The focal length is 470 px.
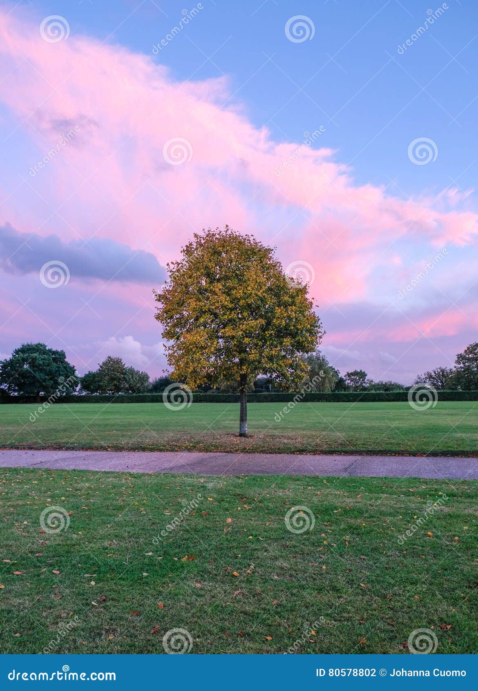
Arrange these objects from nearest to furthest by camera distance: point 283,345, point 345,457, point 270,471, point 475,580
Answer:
point 475,580 < point 270,471 < point 345,457 < point 283,345

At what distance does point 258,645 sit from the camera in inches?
147

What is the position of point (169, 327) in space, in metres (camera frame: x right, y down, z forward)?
(-2.75, -0.70, 18.77)

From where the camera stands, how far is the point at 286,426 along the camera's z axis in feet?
80.6

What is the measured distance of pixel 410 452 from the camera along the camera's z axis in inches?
589

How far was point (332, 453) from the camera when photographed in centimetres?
1516

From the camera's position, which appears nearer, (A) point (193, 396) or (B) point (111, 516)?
(B) point (111, 516)

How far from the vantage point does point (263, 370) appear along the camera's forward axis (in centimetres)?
1812

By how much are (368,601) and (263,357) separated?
13.3 meters

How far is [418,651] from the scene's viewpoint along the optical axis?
370 centimetres

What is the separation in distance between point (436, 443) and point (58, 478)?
41.5ft

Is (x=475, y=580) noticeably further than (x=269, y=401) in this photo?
No

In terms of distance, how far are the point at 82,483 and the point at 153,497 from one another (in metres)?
2.32

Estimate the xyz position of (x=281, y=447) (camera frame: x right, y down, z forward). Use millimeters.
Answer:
(1459, 3530, 16328)

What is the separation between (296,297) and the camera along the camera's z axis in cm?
1847

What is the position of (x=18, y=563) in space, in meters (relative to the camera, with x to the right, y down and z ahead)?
(-2.58, 2.55, 5.54)

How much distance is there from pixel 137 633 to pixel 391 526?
4.29 metres

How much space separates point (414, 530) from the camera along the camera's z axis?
6715mm

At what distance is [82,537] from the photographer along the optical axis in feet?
21.1

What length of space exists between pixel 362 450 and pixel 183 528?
9.83 metres

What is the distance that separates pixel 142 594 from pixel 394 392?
65275 millimetres

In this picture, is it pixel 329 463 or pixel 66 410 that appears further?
pixel 66 410
